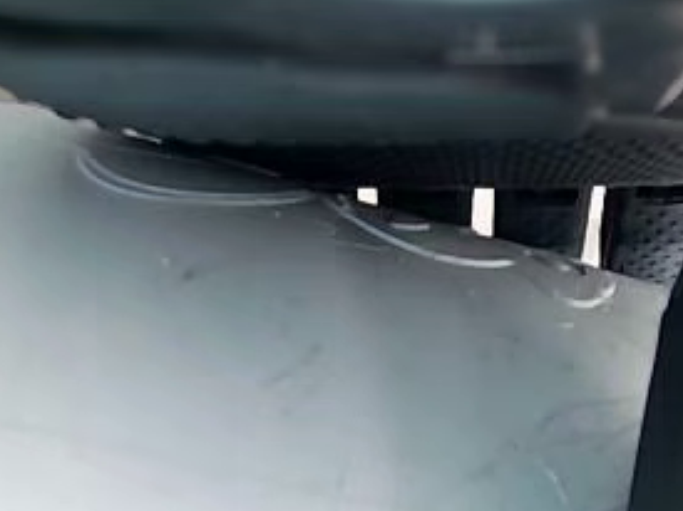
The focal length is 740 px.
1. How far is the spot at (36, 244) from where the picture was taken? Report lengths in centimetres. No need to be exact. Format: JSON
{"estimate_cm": 7}
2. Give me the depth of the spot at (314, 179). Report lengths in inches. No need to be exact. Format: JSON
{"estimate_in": 3}
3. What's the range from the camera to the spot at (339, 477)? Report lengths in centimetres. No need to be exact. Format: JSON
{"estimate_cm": 7}
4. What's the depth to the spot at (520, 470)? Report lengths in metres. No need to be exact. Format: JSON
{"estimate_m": 0.07}
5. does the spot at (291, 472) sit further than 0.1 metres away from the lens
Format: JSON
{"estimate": false}
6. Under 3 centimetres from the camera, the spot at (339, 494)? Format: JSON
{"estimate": false}
